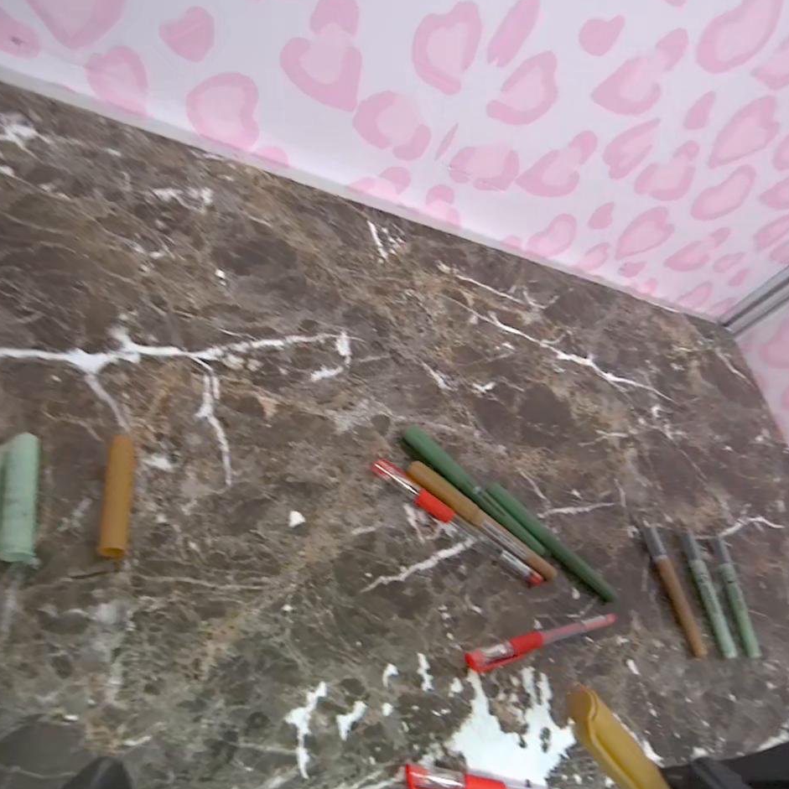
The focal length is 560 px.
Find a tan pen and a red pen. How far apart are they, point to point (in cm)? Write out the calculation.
Tan pen: at (422, 473), depth ≈ 39.5 cm
Red pen: at (495, 654), depth ≈ 36.7 cm
Gap in the image plane ≈ 12.0 cm
Depth gap = 39.5 − 36.7 = 2.8 cm
Straight-line distance = √(gap in the image plane² + depth gap²) = √(12.0² + 2.8²) = 12.3 cm
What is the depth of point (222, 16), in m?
0.400
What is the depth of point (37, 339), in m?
0.308
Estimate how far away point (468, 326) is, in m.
0.515
